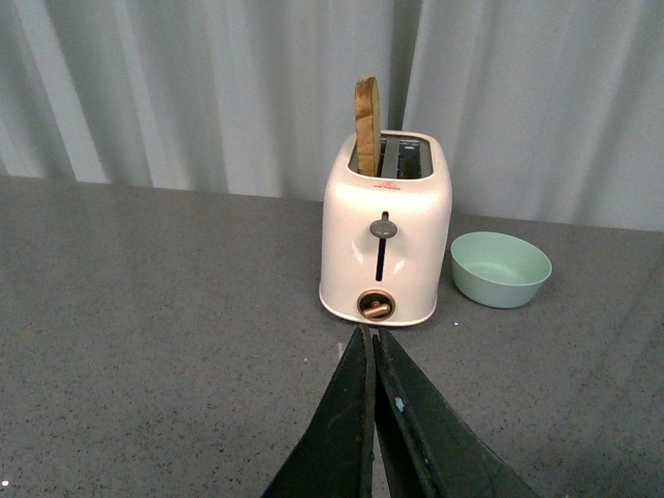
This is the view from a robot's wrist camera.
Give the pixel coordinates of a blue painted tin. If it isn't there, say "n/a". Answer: n/a
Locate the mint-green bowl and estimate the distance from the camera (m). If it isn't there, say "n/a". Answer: 500,268, 0.558 m
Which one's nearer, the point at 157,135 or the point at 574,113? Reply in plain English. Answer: The point at 574,113 is in front.
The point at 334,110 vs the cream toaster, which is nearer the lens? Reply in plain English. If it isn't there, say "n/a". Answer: Going with the cream toaster.
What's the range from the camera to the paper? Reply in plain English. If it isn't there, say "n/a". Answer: n/a
